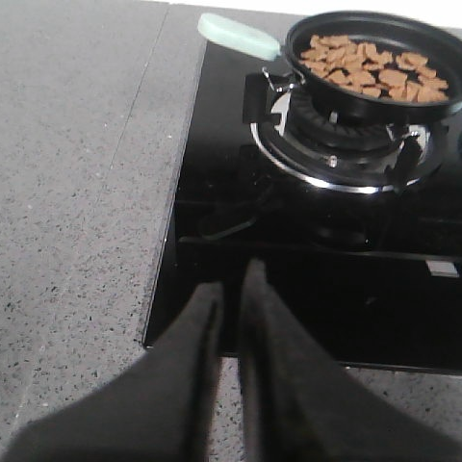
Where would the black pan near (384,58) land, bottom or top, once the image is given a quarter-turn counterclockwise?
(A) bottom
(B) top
B

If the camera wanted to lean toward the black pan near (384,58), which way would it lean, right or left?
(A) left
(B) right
B

